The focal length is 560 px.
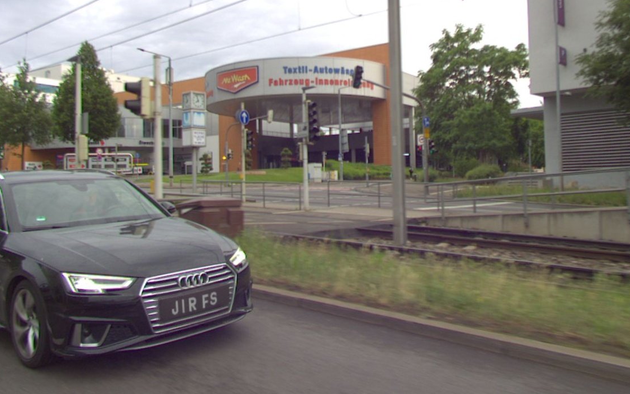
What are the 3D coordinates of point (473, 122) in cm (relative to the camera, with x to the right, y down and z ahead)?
(1162, -532, 4053)

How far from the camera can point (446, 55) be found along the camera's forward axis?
50530mm

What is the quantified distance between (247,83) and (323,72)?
406 inches

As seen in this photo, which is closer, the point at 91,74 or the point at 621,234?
the point at 621,234

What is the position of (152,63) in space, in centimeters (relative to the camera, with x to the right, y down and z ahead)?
(-256, -205, 883)

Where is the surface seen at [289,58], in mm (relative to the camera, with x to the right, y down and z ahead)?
(-3365, -17839, 73514)

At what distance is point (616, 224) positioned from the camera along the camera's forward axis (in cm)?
1248

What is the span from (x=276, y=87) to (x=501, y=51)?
32166mm

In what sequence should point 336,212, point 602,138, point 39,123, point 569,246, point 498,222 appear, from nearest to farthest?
point 569,246
point 498,222
point 336,212
point 602,138
point 39,123

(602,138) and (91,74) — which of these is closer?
(602,138)

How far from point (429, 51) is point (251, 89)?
28870 millimetres

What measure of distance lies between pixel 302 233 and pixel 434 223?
475cm

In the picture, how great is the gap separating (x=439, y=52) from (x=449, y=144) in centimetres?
869

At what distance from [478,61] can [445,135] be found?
7672mm

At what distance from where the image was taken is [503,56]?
4765 cm

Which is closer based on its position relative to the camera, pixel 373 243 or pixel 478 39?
pixel 373 243

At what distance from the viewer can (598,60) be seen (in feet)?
84.4

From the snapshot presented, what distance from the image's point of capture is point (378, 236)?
13.6 metres

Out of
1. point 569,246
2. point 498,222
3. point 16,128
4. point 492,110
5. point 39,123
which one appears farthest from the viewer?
point 16,128

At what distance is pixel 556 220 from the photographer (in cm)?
1344

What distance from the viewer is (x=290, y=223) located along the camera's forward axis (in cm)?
1527

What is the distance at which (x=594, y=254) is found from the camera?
1010 cm

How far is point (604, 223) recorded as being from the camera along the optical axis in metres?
12.7
